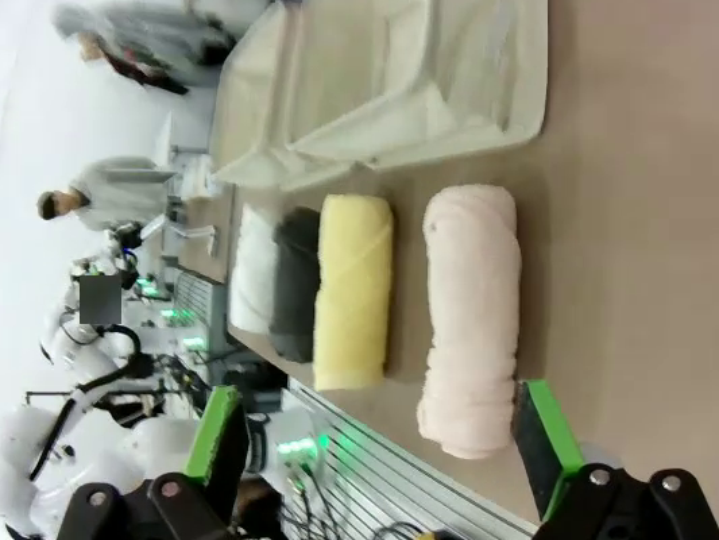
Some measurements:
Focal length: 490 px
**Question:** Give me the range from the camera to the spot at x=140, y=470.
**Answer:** ~780 mm

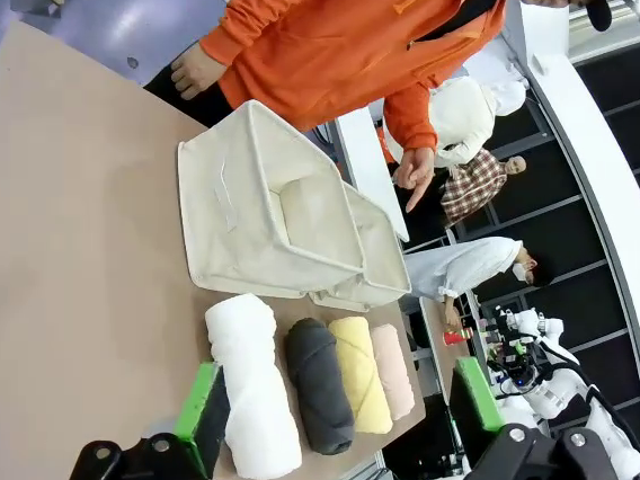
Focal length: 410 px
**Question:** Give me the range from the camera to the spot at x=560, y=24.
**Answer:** ~3192 mm

